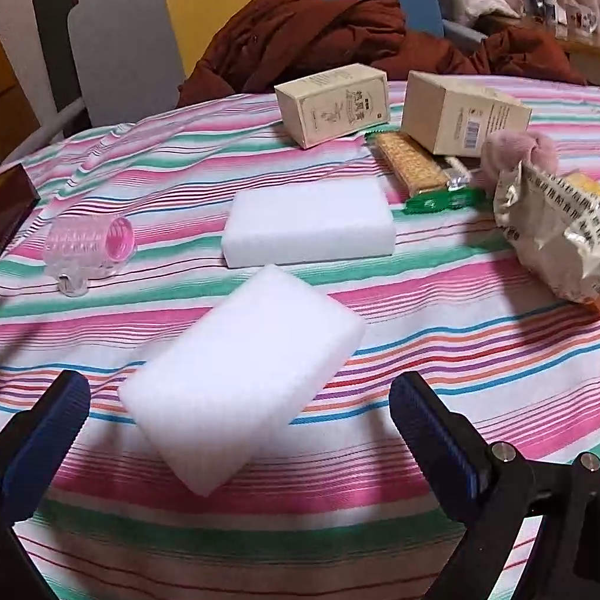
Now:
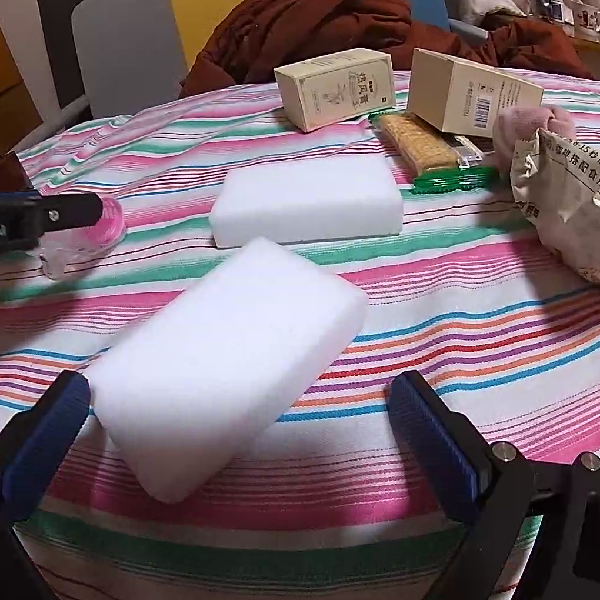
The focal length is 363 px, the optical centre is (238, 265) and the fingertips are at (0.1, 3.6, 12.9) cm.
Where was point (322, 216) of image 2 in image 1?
[322, 239]
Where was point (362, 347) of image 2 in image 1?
[359, 360]
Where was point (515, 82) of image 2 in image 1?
[504, 105]
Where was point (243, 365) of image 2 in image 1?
[259, 380]
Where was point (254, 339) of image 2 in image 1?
[268, 358]
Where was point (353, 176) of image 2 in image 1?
[350, 202]
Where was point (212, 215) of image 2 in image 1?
[221, 236]
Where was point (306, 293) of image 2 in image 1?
[312, 319]
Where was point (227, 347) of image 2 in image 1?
[245, 364]
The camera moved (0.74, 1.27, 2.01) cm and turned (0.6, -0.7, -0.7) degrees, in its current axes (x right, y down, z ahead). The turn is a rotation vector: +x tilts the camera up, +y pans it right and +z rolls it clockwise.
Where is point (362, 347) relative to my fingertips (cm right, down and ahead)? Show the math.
Match in image 1: (359, 360)
Lens distortion: too large to triangulate
Estimated depth ~ 12.7 cm
Right of the camera ~ 4.6 cm
Down from the camera ~ 3.1 cm
Offset = (right, down, depth) - fingertips = (4.6, 3.1, 12.7) - (0.1, 3.6, 12.9) = (4.5, -0.5, -0.2) cm
Between the fingers? maybe
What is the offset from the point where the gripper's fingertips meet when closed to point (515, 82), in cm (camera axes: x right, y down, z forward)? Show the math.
Match in image 1: (504, 105)
Lens distortion: too large to triangulate
Estimated depth ~ 16.7 cm
Right of the camera ~ 18.7 cm
Down from the camera ~ -12.4 cm
Offset = (right, down, depth) - fingertips = (18.7, -12.4, 16.7) - (0.1, 3.6, 12.9) = (18.6, -16.0, 3.8) cm
Between the fingers? no
